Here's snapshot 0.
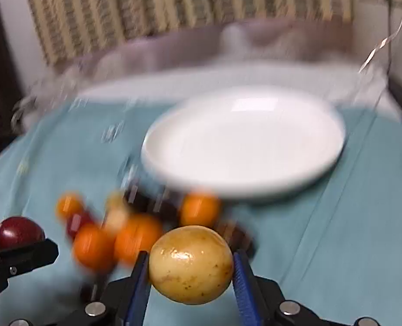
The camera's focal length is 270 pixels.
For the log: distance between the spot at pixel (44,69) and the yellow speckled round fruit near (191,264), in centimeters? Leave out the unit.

167.2

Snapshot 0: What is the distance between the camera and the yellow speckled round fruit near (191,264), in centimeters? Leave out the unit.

9.9

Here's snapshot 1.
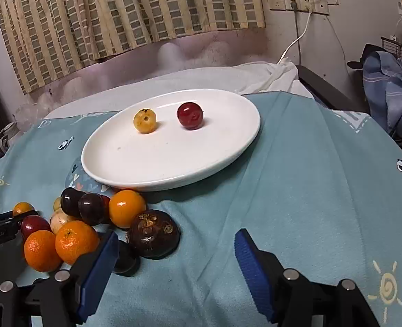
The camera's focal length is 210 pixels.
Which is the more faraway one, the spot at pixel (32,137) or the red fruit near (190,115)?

spot at pixel (32,137)

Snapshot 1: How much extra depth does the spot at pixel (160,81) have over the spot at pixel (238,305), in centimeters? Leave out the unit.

44.9

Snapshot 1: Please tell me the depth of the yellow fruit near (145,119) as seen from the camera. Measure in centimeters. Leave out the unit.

32.4

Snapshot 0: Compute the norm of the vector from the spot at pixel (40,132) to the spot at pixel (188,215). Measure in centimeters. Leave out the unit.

49.3

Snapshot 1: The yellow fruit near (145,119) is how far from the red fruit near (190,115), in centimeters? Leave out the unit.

7.5

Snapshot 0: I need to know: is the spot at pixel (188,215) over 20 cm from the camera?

Yep

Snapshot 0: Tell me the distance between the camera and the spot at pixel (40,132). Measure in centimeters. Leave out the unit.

54.5

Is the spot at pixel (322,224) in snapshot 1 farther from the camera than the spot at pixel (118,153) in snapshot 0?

Nope

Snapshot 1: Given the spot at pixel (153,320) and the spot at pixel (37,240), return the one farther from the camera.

spot at pixel (37,240)

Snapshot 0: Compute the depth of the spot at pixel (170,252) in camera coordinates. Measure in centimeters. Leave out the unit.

10.3

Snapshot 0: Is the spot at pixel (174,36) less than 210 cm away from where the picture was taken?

Yep

